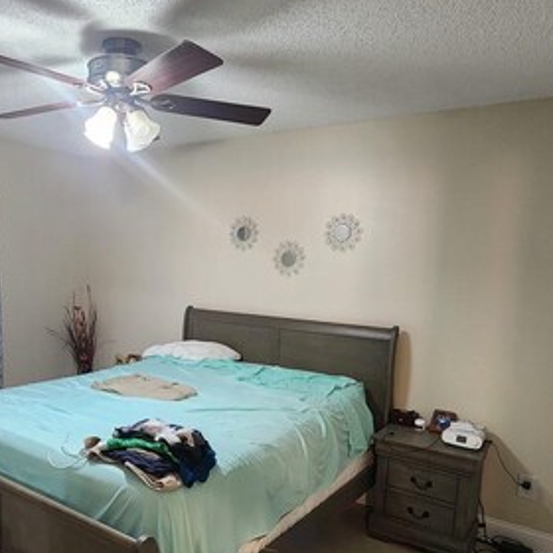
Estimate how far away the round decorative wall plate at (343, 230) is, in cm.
348.8
